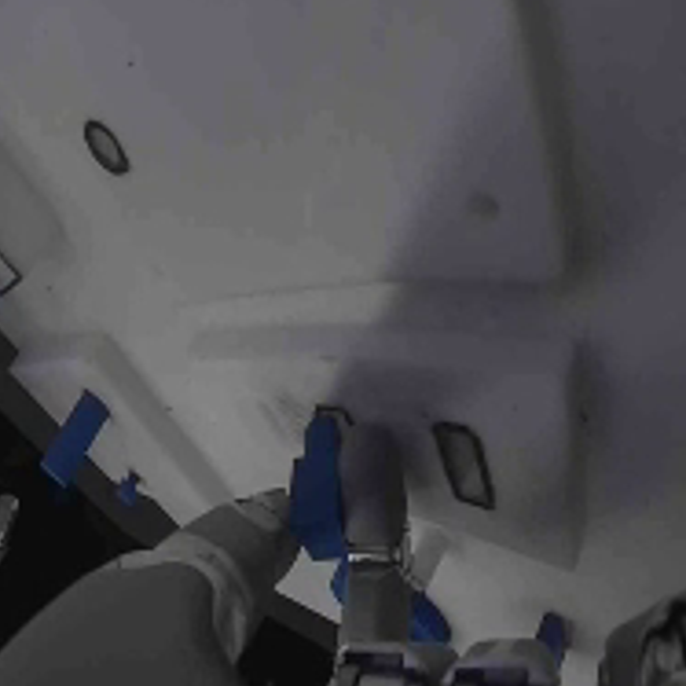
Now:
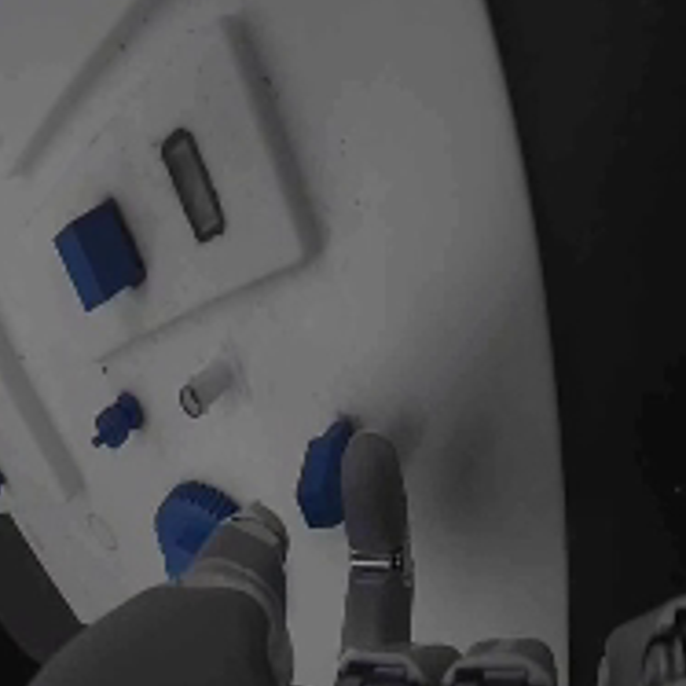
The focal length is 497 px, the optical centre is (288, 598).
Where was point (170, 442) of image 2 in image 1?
hidden
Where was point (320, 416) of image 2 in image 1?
[532, 598]
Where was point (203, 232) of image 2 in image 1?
[461, 491]
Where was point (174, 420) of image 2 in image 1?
hidden
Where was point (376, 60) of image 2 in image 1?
out of view
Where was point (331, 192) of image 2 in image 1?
[609, 512]
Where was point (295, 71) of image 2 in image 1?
[613, 417]
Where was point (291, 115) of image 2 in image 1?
[592, 444]
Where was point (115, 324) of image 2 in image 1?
hidden
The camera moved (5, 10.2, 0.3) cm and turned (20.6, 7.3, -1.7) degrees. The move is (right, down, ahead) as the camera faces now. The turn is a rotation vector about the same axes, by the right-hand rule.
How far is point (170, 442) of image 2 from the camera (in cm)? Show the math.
Match in image 1: hidden, so can't triangulate
Depth ~ 19.4 cm
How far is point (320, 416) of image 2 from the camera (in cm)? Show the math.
Match in image 1: (532, 598)
Lens distortion: too large to triangulate
Depth ~ 14.8 cm
